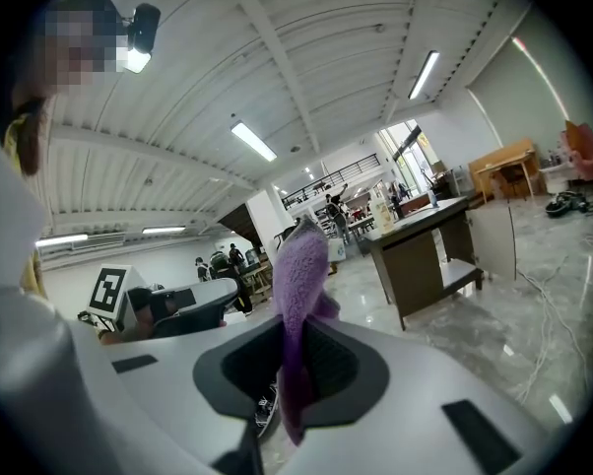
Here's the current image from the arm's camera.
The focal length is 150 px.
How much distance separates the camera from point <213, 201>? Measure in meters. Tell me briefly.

Approximately 3.82 m.

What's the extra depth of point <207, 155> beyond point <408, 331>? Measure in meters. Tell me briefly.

Approximately 1.32 m.

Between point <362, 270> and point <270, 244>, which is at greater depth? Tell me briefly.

point <270, 244>

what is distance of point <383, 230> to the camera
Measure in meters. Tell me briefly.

It's 0.91 m away.

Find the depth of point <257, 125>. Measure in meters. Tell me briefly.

Around 2.08 m.

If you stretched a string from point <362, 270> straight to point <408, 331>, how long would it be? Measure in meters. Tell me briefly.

Estimated: 1.69 m.

